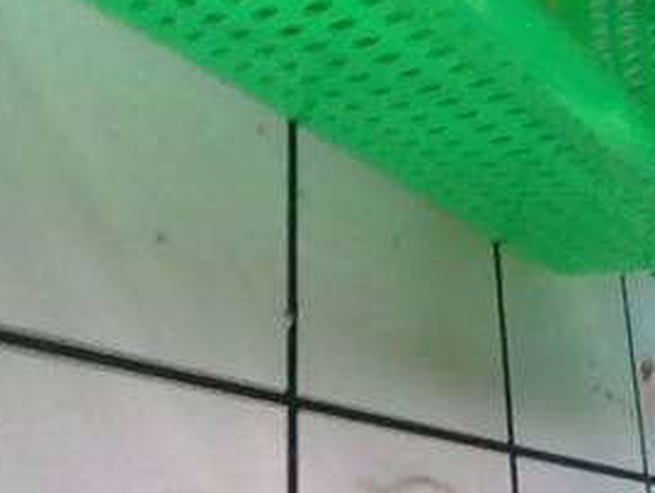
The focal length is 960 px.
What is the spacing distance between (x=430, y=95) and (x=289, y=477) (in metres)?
0.10

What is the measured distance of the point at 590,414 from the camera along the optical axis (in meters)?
0.35

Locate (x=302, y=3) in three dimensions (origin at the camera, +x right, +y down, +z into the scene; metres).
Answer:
(-0.005, -0.048, 0.197)

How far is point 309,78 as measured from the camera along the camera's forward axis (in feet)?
0.76

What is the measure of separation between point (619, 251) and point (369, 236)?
8.6 cm

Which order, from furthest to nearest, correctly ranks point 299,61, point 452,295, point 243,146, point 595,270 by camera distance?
1. point 595,270
2. point 452,295
3. point 243,146
4. point 299,61

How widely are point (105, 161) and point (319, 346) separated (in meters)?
0.07

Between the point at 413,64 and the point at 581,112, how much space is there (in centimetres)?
3.9

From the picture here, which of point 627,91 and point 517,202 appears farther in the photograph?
point 517,202

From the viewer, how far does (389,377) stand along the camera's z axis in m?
0.27

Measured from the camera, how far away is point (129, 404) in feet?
0.67

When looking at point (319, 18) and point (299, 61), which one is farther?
point (299, 61)

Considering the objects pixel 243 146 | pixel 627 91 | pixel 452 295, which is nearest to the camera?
pixel 627 91

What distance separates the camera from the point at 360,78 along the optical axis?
0.22m

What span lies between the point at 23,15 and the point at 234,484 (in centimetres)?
11.2

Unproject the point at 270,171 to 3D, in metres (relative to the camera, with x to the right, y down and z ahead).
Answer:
(-0.015, -0.020, 0.258)

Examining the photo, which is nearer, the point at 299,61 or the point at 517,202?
the point at 299,61

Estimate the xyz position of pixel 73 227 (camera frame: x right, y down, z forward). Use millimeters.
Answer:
(-53, -4, 208)

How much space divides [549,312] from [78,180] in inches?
7.77

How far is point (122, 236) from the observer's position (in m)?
0.22

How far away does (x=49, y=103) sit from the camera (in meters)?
0.21

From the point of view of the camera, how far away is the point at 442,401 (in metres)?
0.29

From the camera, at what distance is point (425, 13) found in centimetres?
18.9
